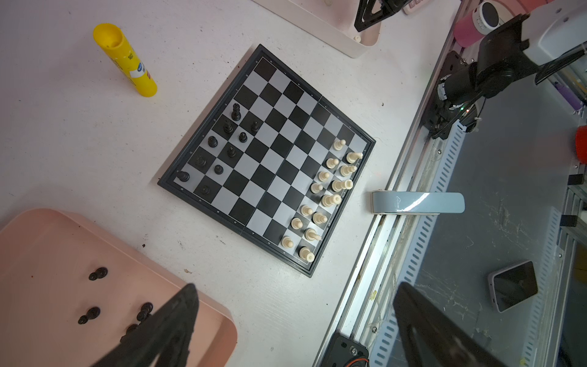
**Question:** Side of the yellow glue stick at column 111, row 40 with respect to the end effector: left or right?
**Answer:** Left

**Question:** Side of the pink tray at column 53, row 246 with respect to the end effector: left or right?
**Answer:** Left

**Question:** Side of the board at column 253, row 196 with respect to the end effector: left or right?
**Answer:** Left

**Question:** camera to the pink tray distance pls
Round it.
**Answer:** 24 centimeters

